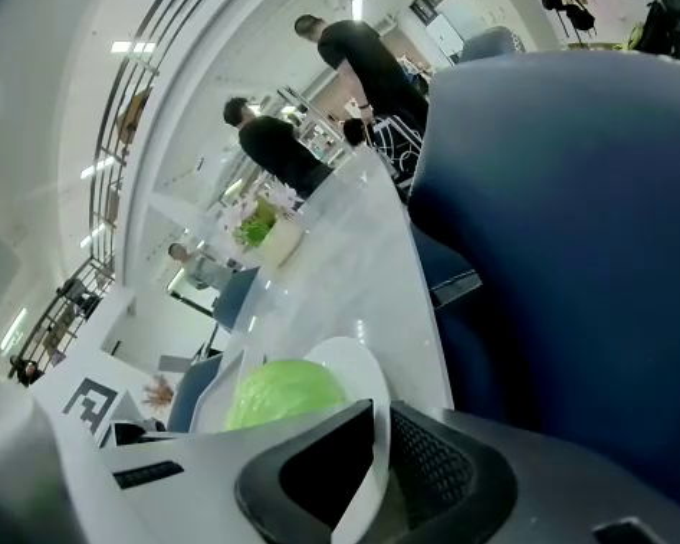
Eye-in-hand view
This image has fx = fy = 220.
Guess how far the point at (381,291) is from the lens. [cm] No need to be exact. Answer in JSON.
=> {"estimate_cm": 18}
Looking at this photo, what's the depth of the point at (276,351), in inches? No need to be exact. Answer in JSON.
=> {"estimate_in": 12}
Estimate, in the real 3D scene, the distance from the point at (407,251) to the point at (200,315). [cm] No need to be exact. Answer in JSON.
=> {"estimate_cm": 692}
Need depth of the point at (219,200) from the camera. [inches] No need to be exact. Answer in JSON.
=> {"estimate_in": 133}
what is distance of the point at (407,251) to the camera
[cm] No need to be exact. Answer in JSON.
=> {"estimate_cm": 19}
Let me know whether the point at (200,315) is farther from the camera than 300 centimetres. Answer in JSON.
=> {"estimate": true}
